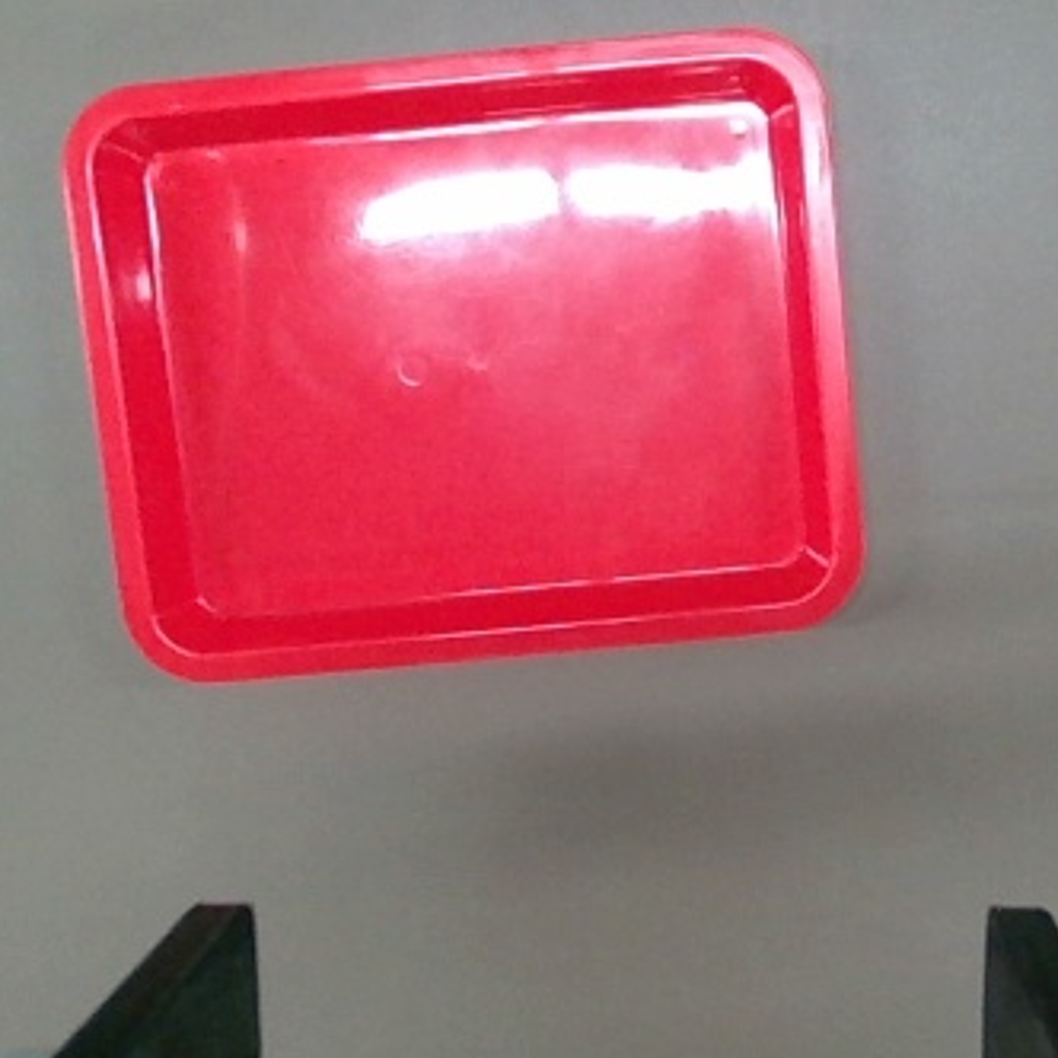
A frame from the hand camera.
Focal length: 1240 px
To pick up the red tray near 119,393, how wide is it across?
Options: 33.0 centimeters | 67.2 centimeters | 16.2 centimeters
33.0 centimeters
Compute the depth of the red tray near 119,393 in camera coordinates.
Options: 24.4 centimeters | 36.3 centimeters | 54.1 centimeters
54.1 centimeters
